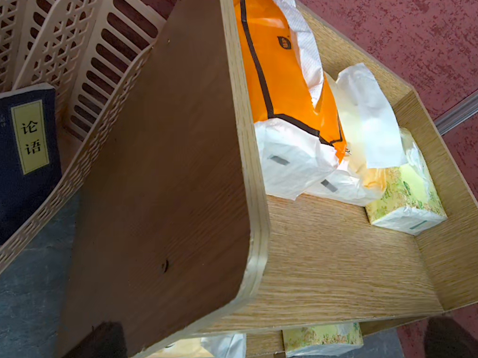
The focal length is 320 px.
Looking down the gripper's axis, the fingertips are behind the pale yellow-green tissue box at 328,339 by 7 in.
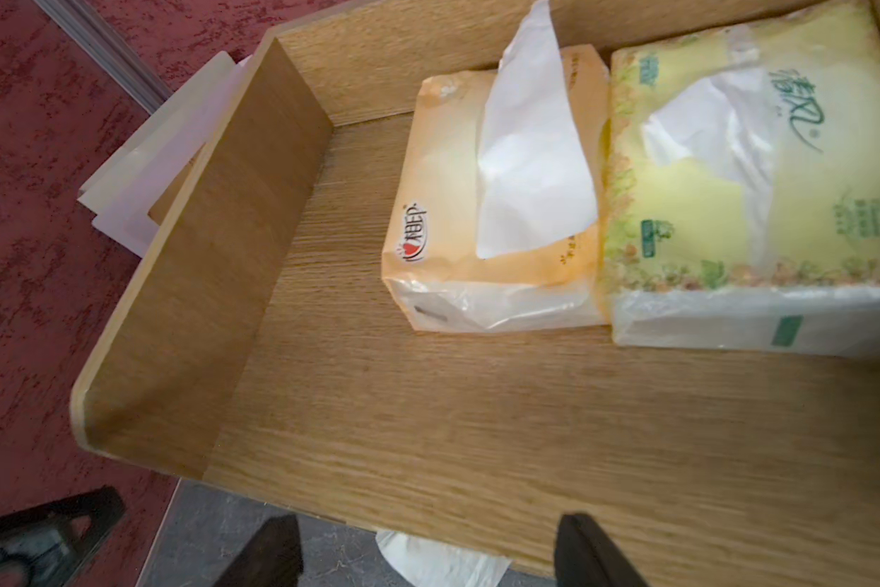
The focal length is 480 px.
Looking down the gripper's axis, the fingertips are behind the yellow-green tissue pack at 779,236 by 3 in.
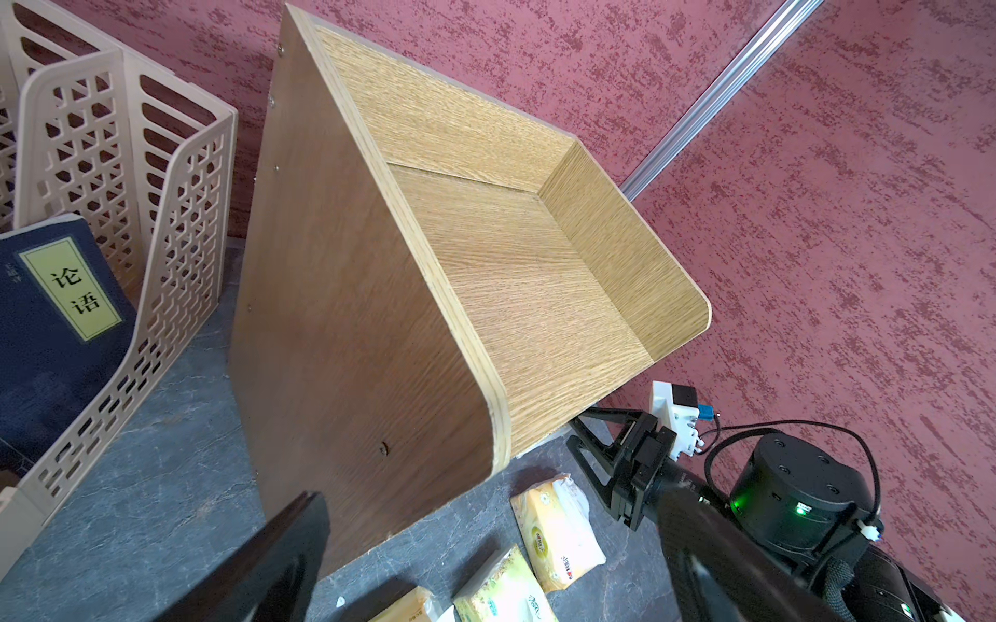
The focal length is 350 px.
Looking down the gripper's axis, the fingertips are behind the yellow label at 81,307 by 8 in.
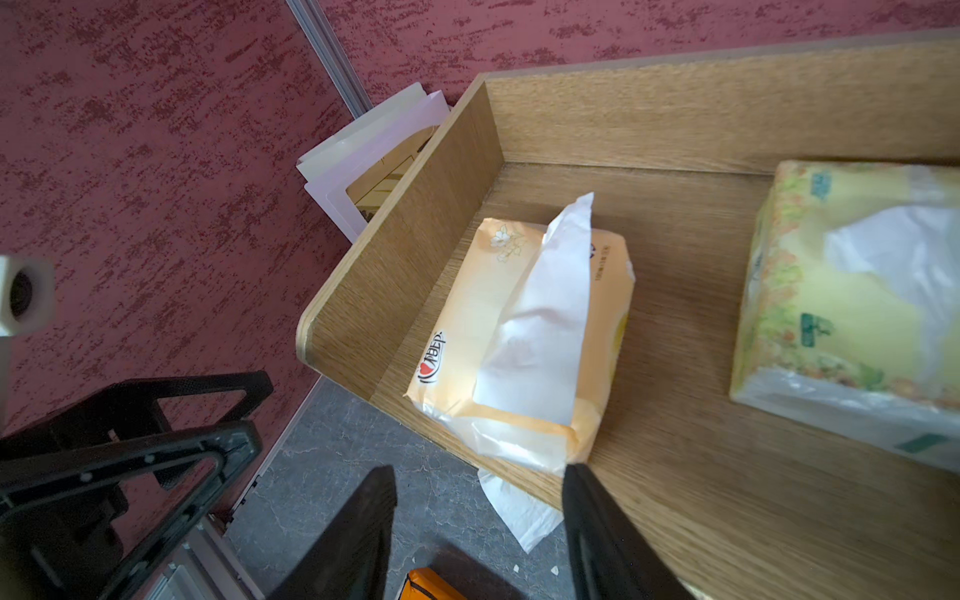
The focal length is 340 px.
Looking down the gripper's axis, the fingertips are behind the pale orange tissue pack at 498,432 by 2 in.
